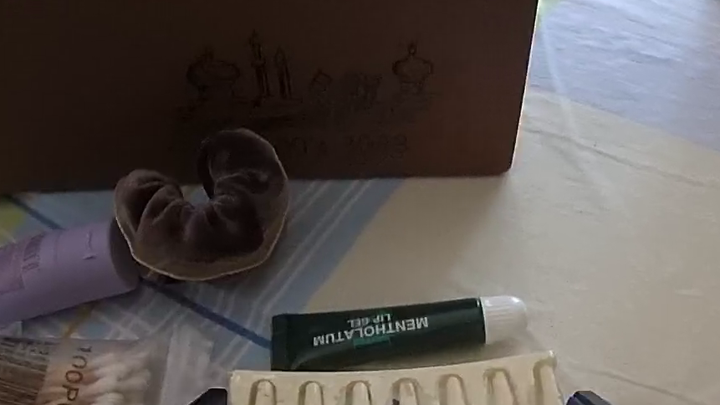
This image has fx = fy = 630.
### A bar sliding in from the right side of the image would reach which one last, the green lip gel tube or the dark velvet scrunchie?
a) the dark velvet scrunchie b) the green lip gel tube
a

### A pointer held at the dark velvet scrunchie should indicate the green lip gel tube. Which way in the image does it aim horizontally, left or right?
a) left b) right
b

